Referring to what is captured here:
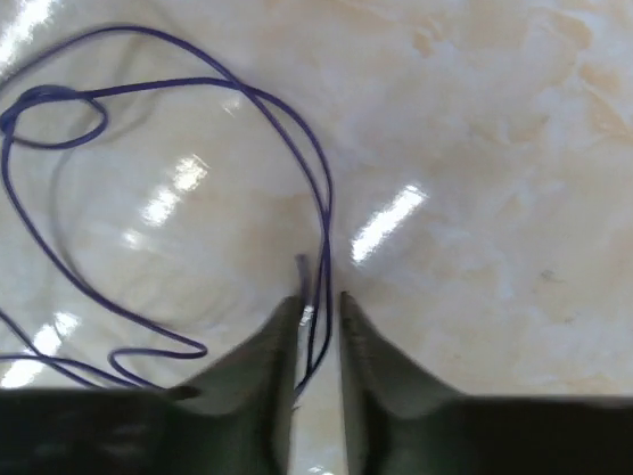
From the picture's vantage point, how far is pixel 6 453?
3.1 centimetres

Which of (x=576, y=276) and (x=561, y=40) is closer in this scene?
(x=561, y=40)

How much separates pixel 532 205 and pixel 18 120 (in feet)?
0.511

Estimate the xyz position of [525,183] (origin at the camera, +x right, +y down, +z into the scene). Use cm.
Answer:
(6.8, -1.7, 14.2)

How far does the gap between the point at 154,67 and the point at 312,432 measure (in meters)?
0.137

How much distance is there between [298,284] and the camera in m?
0.148

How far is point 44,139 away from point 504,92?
0.436 feet

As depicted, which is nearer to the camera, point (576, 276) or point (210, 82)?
point (210, 82)

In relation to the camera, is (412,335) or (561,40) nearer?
(561,40)

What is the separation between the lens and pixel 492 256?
0.493 feet

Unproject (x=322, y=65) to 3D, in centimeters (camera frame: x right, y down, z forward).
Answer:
(0.2, -4.8, 12.5)

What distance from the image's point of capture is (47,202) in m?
0.132

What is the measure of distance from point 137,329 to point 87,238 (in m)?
0.034

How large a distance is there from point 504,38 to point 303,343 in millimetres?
115

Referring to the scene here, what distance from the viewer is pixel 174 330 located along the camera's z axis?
0.151 metres

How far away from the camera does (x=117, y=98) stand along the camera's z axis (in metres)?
0.124

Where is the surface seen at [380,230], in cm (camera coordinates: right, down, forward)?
(2.1, -0.2, 14.4)

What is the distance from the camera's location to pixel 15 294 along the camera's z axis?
142mm

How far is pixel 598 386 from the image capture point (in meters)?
0.175

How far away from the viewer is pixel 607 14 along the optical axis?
0.126 m
